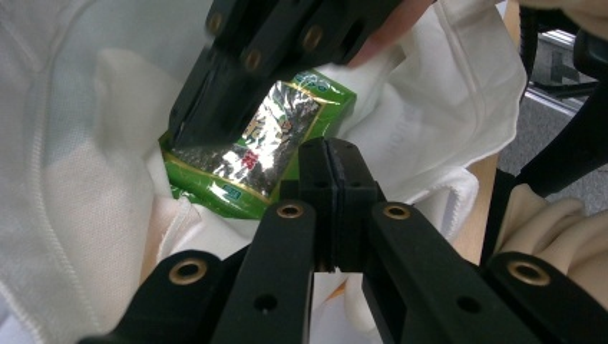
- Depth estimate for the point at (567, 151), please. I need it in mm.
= 413
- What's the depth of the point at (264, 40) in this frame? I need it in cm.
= 10.1
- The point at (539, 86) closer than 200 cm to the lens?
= Yes
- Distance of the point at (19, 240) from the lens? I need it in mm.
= 101
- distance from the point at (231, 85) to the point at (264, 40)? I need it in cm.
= 1.9
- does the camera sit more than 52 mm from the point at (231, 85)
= Yes
